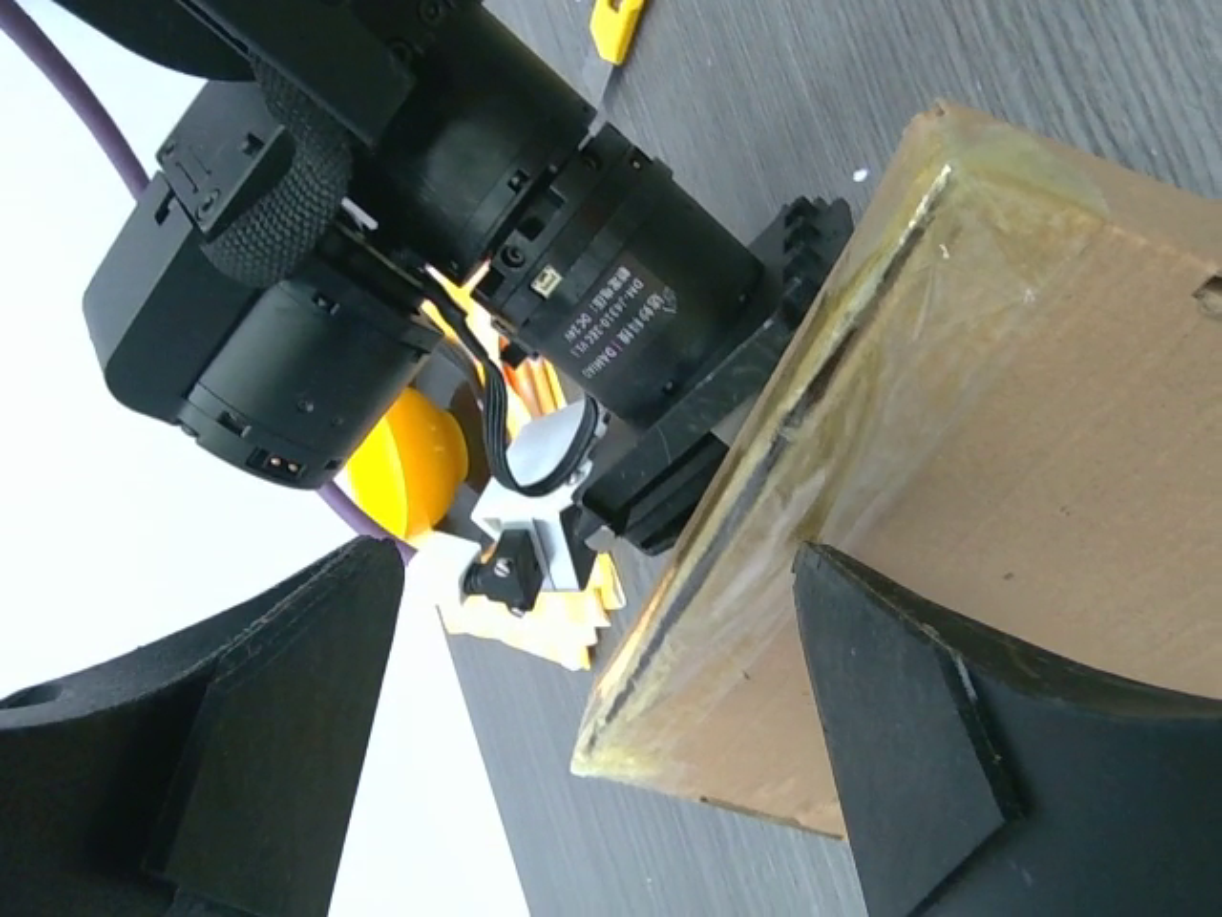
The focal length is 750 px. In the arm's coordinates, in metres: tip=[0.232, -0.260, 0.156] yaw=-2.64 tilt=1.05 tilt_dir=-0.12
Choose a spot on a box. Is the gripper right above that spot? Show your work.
Box: pixel (986, 419)
Spot straight below the gripper: (980, 430)
Gap right in the picture: about 0.051 m
Gap up in the picture: about 0.033 m
Picture right, in the arm's axes = (cos(yaw), sin(yaw)) = (cos(-2.64), sin(-2.64)) = (-0.877, -0.481)
Picture up, in the arm's axes = (-sin(yaw), cos(yaw)) = (0.481, -0.877)
Move = gap right * picture right + gap up * picture up = 0.051 * (-0.877, -0.481) + 0.033 * (0.481, -0.877) = (-0.029, -0.053) m
New position = tip + move = (0.232, -0.260) + (-0.029, -0.053) = (0.203, -0.313) m
Distance to move = sqrt((-0.029)^2 + (-0.053)^2) = 0.060 m
Lined up (within 0.02 m)? 0.060 >= 0.02, so no
